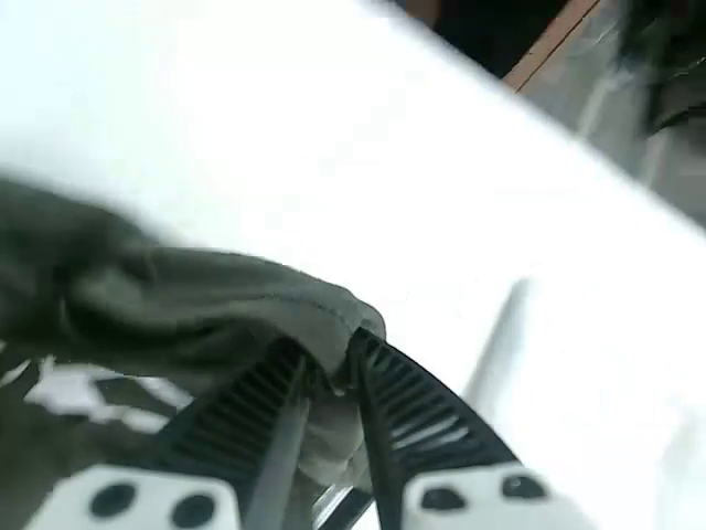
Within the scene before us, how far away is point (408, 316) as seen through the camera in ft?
1.049

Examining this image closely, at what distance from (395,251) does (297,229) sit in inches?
2.63

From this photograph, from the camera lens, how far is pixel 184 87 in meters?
0.327

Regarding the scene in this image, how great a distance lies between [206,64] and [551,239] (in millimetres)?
274

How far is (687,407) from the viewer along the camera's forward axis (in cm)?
35.1

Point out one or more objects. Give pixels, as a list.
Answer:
- shirt (167,299)

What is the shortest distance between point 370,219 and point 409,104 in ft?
0.341

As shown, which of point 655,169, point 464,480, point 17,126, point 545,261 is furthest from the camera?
point 655,169

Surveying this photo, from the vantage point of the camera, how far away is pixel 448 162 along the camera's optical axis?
0.369 metres

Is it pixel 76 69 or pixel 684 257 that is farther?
pixel 684 257

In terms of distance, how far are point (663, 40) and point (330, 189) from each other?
1731 millimetres

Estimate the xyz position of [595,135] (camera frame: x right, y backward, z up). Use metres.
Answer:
(0.684, -1.484, 0.386)

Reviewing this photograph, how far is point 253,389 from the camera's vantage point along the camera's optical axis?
10.4 centimetres

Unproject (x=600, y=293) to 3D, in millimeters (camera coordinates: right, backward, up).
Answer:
(173, -367, -20)

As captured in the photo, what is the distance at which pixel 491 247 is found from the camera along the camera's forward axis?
35.5cm

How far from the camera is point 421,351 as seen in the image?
0.314 metres

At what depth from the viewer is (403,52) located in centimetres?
39.2

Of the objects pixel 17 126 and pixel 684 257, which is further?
pixel 684 257
